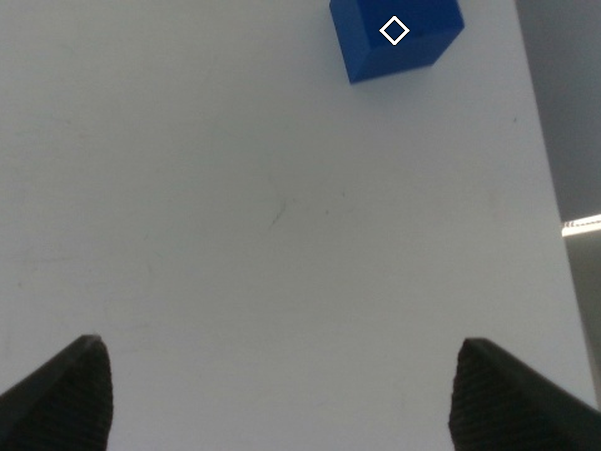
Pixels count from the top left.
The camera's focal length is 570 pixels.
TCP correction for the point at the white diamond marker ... 6 cm to the right; 6 cm up
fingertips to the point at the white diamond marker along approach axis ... 20 cm
